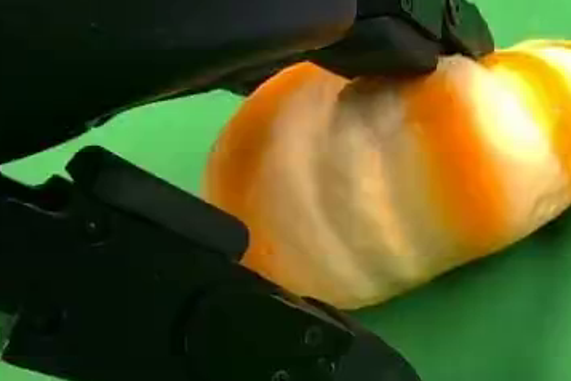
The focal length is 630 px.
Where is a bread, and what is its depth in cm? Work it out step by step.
Location: (407, 180)
Endpoints: (405, 78), (425, 282)
Span in the image = sqrt((425 - 405)^2 + (282 - 78)^2) = 205 px
Actual span ≈ 4.6 cm
Depth = focal length * actual span / span in the image = 630 * 4.6 / 205 = 14.1 cm
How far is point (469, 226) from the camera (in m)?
0.14
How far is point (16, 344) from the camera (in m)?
0.08
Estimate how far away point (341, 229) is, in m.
0.14
